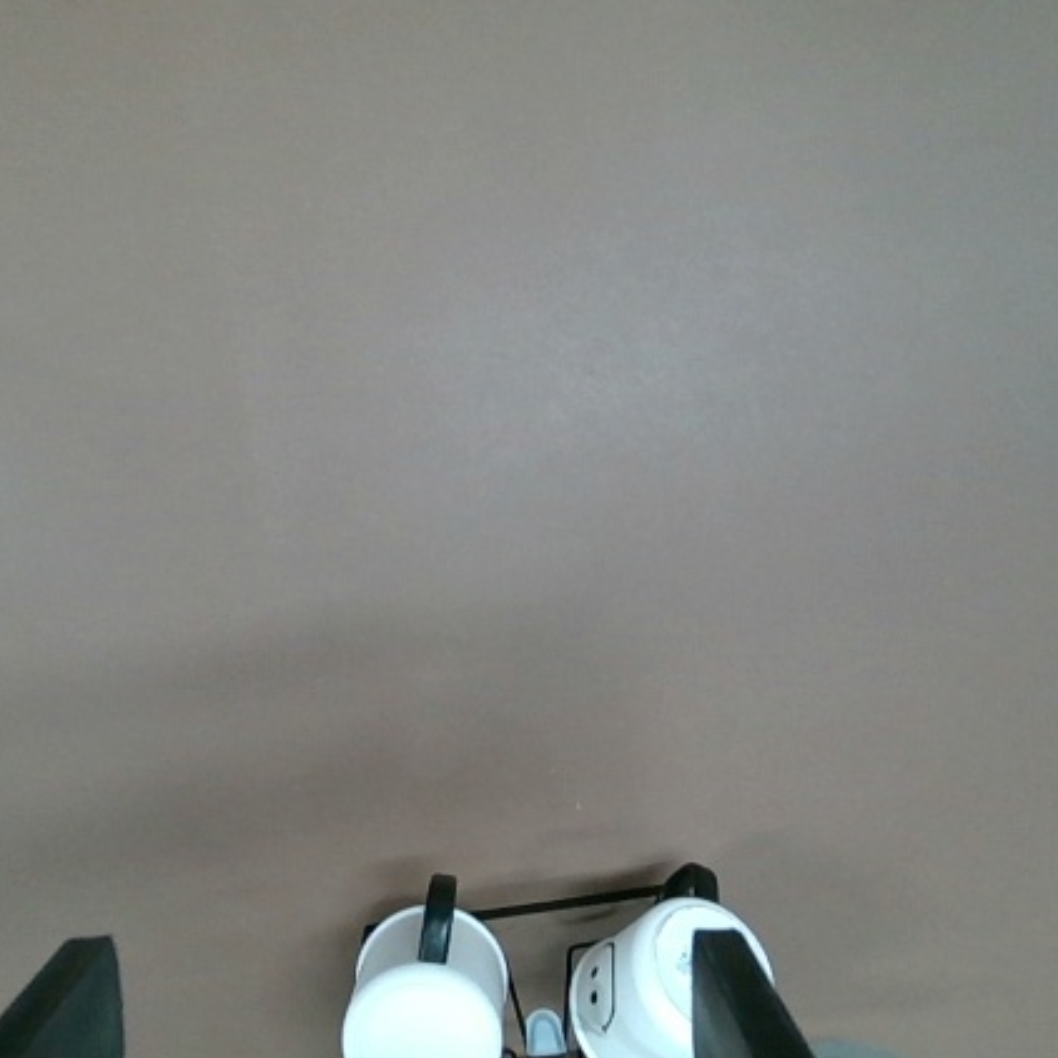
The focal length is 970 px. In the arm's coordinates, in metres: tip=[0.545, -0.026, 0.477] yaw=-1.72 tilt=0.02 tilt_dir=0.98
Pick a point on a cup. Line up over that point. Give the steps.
Cup: pixel (424, 1019)
Where the gripper would land: (465, 609)
Error right in the picture ≈ -0.023 m
Error up in the picture ≈ -0.205 m
Picture right, in the arm's axes = (cos(yaw), sin(yaw)) = (cos(-1.72), sin(-1.72)) = (-0.149, -0.989)
Picture up, in the arm's axes = (-sin(yaw), cos(yaw)) = (0.989, -0.149)
Move = error right · picture right + error up · picture up = -0.023 · (-0.149, -0.989) + (-0.205) · (0.989, -0.149) = (-0.199, 0.053) m
Goal = tip + move = (0.545, -0.026) + (-0.199, 0.053) = (0.346, 0.027) m
Distance to move = √((-0.199)² + 0.053²) = 0.206 m
Lined up to begin with (within 0.02 m)? 0.206 ≥ 0.02, so no
